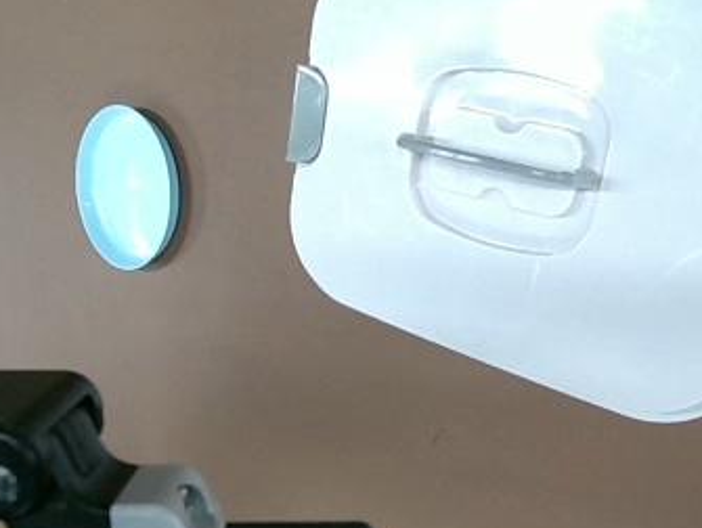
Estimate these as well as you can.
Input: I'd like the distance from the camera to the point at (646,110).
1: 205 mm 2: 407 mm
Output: 2: 407 mm
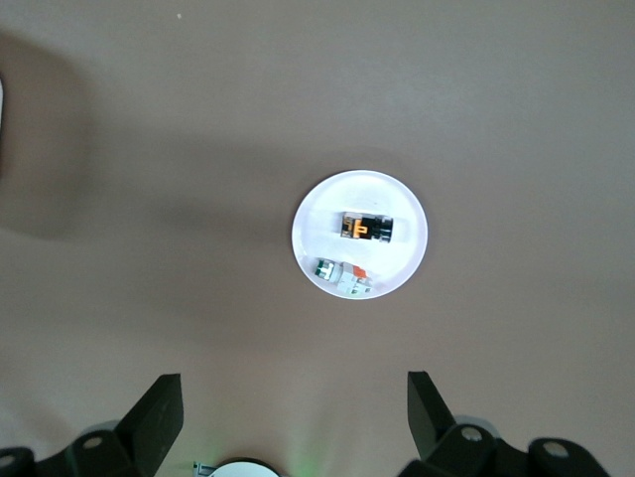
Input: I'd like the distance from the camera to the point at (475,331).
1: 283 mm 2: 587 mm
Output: 2: 587 mm
